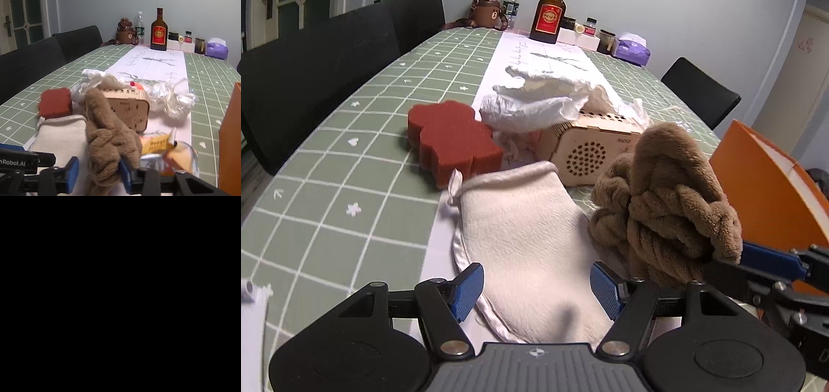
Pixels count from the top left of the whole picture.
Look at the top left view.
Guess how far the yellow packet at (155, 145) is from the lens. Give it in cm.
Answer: About 24.0 cm.
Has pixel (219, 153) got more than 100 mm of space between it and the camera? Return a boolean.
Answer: True
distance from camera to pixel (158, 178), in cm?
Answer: About 8.3 cm.
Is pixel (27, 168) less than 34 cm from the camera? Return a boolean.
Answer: True
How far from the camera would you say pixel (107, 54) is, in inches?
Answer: About 33.9 in.
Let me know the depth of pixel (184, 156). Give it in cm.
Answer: About 22.4 cm.
